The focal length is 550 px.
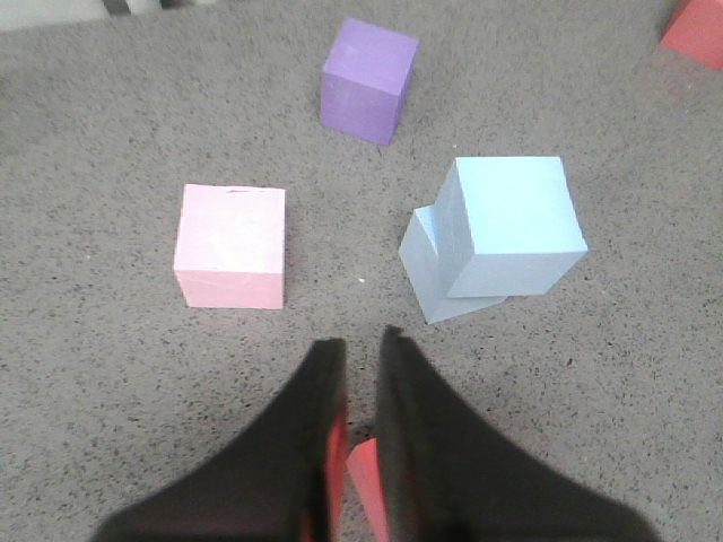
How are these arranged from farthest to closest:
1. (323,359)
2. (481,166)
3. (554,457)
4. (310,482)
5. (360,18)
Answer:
(360,18) → (554,457) → (481,166) → (323,359) → (310,482)

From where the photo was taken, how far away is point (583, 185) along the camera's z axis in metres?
0.459

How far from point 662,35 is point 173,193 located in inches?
19.34

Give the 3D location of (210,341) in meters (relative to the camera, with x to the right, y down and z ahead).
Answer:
(-0.099, 0.062, 0.363)

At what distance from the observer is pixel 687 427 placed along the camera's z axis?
37.2 centimetres

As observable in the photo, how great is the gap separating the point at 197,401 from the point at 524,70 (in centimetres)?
39.8

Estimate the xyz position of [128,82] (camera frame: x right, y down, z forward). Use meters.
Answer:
(-0.191, -0.133, 0.454)

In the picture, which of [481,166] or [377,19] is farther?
[377,19]

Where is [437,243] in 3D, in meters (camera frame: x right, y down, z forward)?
(0.046, -0.002, 0.340)

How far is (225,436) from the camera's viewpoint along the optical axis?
337 millimetres

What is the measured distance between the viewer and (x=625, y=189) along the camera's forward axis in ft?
1.515

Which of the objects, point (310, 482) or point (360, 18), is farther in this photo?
point (360, 18)

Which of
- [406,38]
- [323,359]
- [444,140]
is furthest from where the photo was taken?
[444,140]

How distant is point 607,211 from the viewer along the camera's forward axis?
1.472 ft

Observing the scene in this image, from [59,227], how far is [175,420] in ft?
0.531

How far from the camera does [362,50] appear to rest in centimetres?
41.7

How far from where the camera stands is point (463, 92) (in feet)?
1.616

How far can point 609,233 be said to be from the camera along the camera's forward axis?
43.9 centimetres

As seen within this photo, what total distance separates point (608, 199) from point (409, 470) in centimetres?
42.9

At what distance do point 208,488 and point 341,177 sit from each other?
380 millimetres

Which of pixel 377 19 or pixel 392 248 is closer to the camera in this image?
pixel 392 248

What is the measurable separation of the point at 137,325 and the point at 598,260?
335 millimetres

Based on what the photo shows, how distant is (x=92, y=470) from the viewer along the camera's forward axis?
32.0 centimetres
